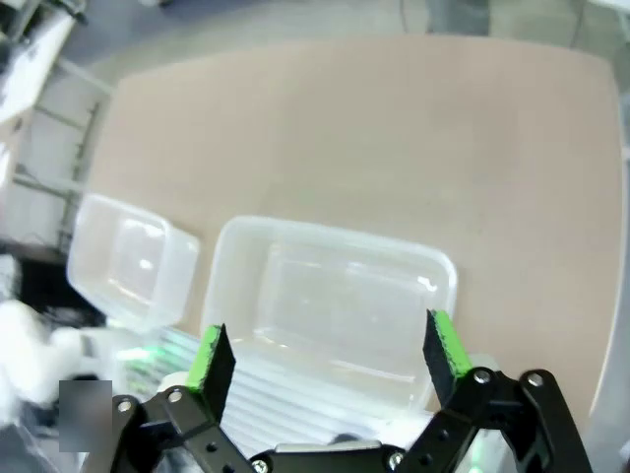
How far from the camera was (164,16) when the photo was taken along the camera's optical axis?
2413mm

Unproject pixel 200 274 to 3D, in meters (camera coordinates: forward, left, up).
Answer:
(0.636, 0.212, -0.055)

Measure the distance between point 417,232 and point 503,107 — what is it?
0.770 ft

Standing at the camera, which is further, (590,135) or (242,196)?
(242,196)

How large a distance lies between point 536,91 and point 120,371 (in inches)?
41.99

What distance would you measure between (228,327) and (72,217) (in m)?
2.478

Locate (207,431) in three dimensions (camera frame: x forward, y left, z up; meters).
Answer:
(0.085, 0.029, -0.051)

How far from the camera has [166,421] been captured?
0.091 m

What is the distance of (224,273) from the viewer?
1.728 ft

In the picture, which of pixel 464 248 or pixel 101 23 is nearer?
pixel 464 248

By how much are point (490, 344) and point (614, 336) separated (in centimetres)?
18.8

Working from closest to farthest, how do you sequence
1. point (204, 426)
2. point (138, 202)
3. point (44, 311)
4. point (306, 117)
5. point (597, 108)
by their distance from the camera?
1. point (204, 426)
2. point (597, 108)
3. point (306, 117)
4. point (138, 202)
5. point (44, 311)

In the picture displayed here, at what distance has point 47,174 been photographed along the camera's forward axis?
2.455 meters

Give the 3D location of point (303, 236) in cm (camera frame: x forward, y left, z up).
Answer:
(55.2, 1.8, 1.2)

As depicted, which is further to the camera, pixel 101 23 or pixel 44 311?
pixel 101 23

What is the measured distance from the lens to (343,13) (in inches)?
66.13

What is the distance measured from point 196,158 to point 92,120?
2.464m

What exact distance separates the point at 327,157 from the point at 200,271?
0.309 m

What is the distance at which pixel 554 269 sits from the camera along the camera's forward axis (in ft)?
1.320

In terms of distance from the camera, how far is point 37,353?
572 mm

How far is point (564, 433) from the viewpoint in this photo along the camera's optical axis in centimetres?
6.8

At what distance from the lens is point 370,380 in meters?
0.484

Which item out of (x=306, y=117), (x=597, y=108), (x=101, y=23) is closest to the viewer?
(x=597, y=108)
